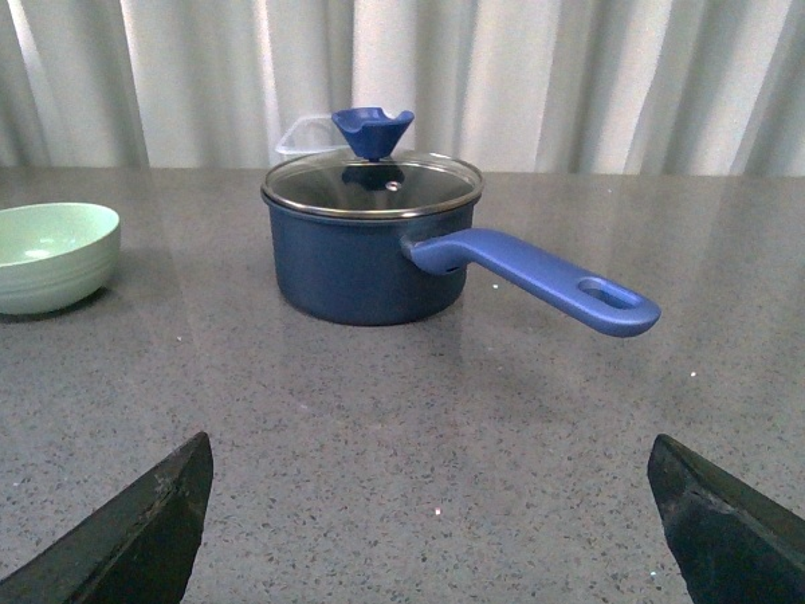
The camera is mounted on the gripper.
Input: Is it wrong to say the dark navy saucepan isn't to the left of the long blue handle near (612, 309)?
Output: Yes.
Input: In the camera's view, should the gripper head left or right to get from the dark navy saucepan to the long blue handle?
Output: Right.
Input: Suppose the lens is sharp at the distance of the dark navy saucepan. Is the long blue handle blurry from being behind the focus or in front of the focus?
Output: In front of the focus.
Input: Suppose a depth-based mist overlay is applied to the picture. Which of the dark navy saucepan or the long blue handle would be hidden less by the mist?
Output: The long blue handle.
